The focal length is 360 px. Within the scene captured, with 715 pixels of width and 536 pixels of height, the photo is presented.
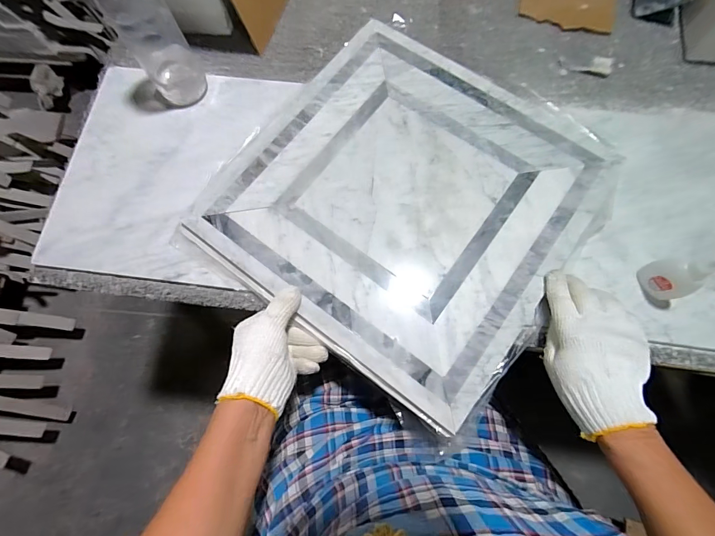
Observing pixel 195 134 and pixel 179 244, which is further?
pixel 195 134

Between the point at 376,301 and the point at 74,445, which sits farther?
the point at 74,445

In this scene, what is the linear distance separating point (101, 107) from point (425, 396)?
23.21 inches

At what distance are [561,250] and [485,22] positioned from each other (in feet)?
1.283

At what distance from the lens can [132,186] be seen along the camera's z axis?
48.2 centimetres

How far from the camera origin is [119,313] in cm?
128.8

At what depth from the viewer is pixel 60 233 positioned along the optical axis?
46.1 cm

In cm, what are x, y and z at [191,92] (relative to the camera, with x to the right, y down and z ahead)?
(-23.3, -24.6, 51.4)

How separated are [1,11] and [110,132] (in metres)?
1.388

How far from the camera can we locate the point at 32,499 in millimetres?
1122

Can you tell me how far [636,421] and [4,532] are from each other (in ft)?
5.377

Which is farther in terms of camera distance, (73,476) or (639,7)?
(73,476)

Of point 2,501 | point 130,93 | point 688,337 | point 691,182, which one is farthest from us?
point 2,501

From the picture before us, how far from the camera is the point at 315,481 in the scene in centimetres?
42.0

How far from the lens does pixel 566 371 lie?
13.66 inches

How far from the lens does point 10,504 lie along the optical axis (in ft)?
3.622

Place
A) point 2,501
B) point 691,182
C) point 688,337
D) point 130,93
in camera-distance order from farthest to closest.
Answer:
point 2,501, point 130,93, point 691,182, point 688,337

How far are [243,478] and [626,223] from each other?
505mm

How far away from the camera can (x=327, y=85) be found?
1.646ft

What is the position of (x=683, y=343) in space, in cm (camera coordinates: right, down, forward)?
(37.2, 8.6, 40.3)

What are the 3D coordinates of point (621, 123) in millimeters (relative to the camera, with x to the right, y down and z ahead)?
(360, -197, 487)

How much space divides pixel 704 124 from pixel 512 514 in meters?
0.583

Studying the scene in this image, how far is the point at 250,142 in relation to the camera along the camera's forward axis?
1.580 feet
